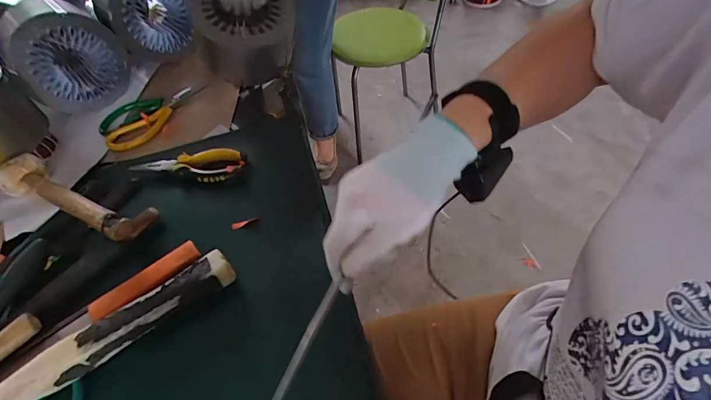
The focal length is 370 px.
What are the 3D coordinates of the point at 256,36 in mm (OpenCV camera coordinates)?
(-146, -242, 543)

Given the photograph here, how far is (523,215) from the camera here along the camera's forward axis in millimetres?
1301

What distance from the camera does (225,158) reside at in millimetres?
483

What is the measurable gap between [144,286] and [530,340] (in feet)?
1.41

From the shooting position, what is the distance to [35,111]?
0.56 metres

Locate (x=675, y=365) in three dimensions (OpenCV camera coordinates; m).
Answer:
(0.170, 0.088, 0.194)

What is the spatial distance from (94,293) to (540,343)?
53.1 centimetres

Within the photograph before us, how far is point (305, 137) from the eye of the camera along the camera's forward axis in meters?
0.53

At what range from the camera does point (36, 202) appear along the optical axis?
48.8 centimetres

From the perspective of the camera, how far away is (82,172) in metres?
0.53

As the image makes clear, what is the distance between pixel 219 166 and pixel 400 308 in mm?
837

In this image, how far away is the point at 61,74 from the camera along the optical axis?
56.6cm

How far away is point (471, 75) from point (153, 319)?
6.340 ft

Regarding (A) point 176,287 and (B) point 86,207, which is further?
(B) point 86,207

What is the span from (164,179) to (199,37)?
0.22m

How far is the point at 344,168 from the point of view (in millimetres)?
1604

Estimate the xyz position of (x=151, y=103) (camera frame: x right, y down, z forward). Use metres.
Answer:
(-0.331, -0.157, 0.596)

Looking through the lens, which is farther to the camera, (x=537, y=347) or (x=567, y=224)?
(x=567, y=224)

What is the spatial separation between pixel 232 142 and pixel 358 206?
1.022 feet

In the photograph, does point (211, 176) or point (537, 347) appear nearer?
point (537, 347)

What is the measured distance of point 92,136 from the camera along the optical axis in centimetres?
55.8

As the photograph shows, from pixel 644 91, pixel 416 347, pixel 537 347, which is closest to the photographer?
pixel 644 91

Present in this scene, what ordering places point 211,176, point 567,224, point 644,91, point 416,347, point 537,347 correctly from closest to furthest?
point 644,91, point 537,347, point 211,176, point 416,347, point 567,224
